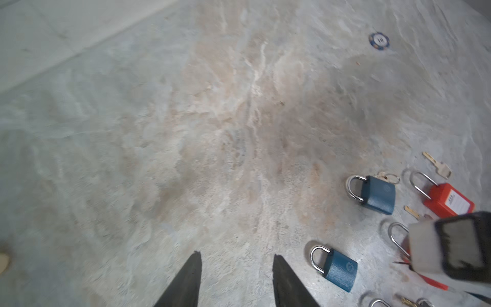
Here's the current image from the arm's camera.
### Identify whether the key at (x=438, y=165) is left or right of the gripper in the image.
Right.

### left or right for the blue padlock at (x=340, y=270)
Right.

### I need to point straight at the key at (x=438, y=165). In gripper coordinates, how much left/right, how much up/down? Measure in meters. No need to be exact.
Right: 0.34 m, then down: 0.04 m.

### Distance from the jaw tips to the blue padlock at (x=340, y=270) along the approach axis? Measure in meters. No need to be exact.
About 0.08 m.

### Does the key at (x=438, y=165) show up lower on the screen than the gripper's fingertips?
No.

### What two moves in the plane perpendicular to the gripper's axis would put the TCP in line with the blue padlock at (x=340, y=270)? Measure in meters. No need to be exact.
Right: 0.14 m, then down: 0.13 m.

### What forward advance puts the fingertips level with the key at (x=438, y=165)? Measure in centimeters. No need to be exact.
About 19 cm.

